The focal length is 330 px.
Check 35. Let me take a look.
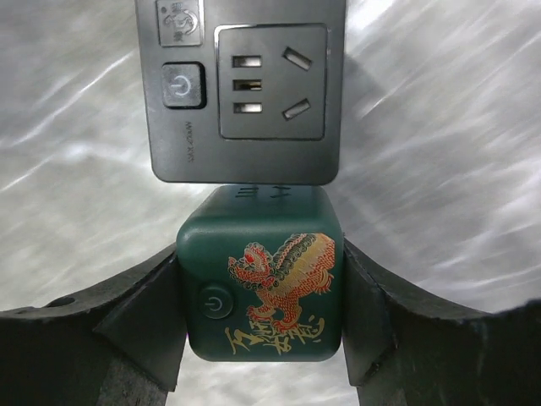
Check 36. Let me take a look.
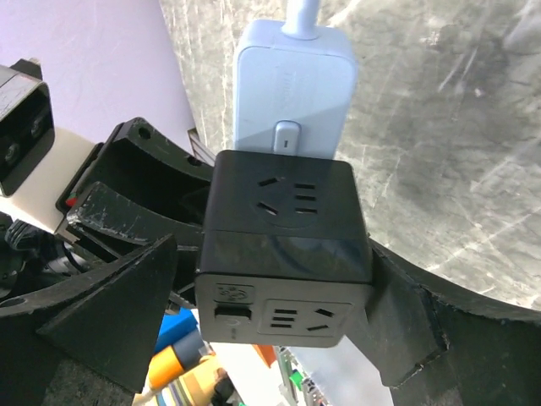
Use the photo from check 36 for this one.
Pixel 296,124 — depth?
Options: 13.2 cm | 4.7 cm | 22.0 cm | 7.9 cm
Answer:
13.2 cm
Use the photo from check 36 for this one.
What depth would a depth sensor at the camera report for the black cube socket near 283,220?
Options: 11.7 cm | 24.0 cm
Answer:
11.7 cm
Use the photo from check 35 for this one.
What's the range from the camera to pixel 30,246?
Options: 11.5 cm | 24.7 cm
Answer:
24.7 cm
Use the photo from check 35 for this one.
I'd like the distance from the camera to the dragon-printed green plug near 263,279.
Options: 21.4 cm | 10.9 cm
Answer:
10.9 cm
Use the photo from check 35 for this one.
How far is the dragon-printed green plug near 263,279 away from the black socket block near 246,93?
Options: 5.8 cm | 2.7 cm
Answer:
5.8 cm
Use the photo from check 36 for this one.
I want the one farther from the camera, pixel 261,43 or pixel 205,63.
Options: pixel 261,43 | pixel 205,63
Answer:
pixel 205,63
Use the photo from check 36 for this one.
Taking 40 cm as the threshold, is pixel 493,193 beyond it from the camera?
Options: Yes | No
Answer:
No
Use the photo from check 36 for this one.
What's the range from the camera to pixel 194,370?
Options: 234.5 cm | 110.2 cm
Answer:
234.5 cm
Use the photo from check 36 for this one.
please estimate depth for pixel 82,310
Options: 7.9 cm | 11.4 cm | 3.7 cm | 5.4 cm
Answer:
7.9 cm
